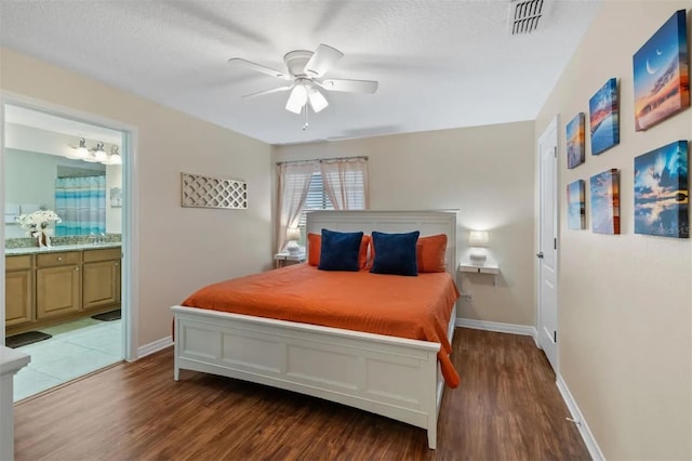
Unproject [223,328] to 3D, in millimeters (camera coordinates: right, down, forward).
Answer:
(-922, 735, 2389)

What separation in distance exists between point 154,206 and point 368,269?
2.32 m

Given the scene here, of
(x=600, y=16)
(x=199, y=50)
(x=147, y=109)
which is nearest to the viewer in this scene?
(x=600, y=16)

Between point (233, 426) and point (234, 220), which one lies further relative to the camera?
point (234, 220)

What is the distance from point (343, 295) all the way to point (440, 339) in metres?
0.74

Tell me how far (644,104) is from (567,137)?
1.15m

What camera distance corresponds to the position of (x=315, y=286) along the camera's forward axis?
269cm

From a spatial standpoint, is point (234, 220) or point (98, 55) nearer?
point (98, 55)

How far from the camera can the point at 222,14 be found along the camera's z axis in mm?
1796

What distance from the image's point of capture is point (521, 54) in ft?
7.27

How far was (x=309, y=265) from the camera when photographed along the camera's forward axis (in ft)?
12.7

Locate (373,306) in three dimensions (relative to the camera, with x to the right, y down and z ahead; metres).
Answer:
(0.18, 0.50, 2.09)

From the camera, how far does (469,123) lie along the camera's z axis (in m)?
3.77

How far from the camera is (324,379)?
2113mm

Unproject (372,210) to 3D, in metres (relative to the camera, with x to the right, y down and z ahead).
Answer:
(0.35, -0.27, 4.23)

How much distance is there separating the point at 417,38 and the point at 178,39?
154 cm

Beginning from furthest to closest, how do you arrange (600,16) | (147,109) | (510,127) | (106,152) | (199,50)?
(106,152) → (510,127) → (147,109) → (199,50) → (600,16)

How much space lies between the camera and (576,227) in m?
2.06

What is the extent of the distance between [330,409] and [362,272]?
152 centimetres

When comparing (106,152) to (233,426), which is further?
(106,152)

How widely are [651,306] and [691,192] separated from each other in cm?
48

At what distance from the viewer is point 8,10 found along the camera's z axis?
5.86ft

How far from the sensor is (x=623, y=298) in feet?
4.75
